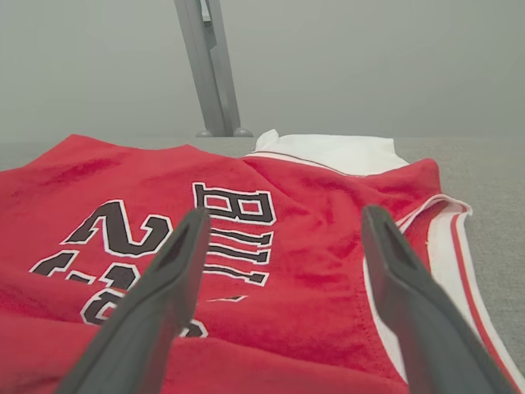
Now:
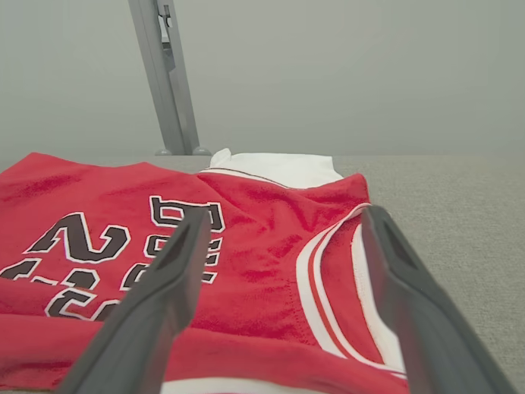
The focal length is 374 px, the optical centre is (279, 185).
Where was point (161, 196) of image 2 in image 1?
[205, 183]
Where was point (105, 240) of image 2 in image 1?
[145, 231]
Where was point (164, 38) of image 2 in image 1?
[205, 16]
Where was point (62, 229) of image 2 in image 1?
[101, 218]
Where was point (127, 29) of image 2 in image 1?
[166, 5]
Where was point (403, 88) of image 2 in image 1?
[466, 61]
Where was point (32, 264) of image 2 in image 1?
[69, 257]
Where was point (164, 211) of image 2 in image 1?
[208, 200]
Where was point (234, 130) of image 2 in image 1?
[281, 109]
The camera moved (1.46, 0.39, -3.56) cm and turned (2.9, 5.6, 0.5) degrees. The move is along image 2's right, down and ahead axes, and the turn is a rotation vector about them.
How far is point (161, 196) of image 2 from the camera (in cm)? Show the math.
Same point in image 1: (205, 183)
Lens distortion: small
Without the rotation = (205, 183) rotated by (-2.9, -5.6, -0.5) degrees = (166, 203)
Disparity in y = 203 - 196 = 7 px, too small to triangulate
Depth by eye ≈ 30.4 cm
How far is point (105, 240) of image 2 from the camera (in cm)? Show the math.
Same point in image 1: (145, 231)
Lens distortion: small
Without the rotation = (145, 231) rotated by (-2.9, -5.6, -0.5) degrees = (101, 254)
Disparity in y = 254 - 240 = 14 px
Pixels from centre = 254 - 185 = 69 px
Depth = (focal length * move down - pixels from centre * move ahead) / disparity = (374 * 0.39 - 69 * (-3.56)) / 14 = (145.86 - (-245.64)) / 14 = 391.5 / 14 = 28.0 cm
